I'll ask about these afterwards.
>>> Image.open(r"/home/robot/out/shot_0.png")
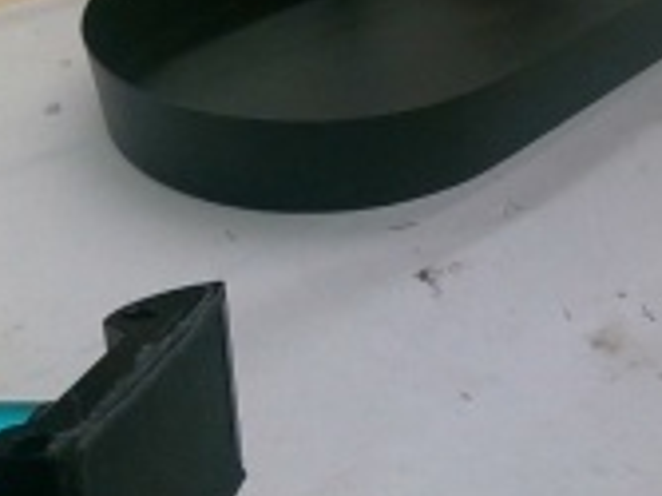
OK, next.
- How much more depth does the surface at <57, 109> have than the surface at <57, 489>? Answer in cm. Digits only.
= 24.8
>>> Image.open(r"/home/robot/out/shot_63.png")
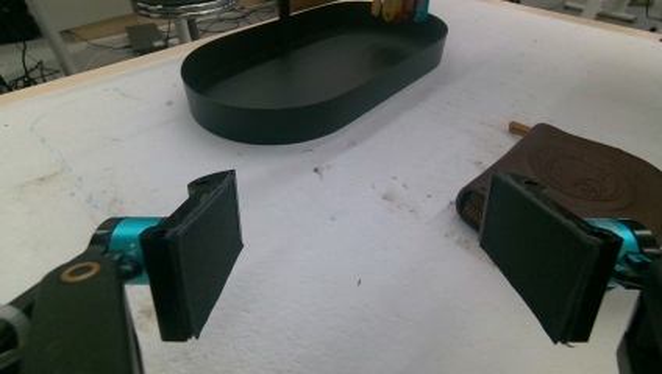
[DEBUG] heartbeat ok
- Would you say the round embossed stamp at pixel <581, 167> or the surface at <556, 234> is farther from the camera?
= round embossed stamp at pixel <581, 167>
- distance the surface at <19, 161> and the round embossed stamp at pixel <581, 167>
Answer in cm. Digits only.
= 36.2
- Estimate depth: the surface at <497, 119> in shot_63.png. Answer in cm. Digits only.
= 28.3
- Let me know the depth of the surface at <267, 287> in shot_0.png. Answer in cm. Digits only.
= 23.3
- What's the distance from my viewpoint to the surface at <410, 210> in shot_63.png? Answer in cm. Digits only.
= 20.4
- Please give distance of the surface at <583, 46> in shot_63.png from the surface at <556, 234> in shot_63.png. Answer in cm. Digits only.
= 46.3
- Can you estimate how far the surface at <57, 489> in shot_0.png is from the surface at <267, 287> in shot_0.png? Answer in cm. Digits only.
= 16.3
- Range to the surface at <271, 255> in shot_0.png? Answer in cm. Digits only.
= 24.4
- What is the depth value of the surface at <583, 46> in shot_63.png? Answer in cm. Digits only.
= 41.2
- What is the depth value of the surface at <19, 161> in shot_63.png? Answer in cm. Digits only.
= 23.1
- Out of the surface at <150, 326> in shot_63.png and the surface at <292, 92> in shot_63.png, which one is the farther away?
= surface at <292, 92> in shot_63.png
